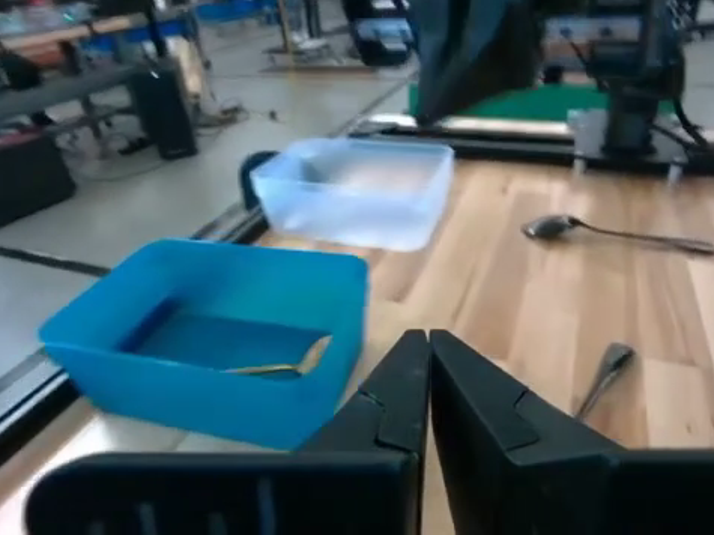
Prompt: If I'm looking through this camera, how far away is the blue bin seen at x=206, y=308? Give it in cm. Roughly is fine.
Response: About 41 centimetres.

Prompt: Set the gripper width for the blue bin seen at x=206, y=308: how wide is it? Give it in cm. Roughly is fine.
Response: About 20 centimetres.

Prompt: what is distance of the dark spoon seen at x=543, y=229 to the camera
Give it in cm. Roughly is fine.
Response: Somewhere near 49 centimetres.

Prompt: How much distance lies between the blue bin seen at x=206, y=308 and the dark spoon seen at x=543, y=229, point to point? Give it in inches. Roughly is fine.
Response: The distance is about 13 inches.

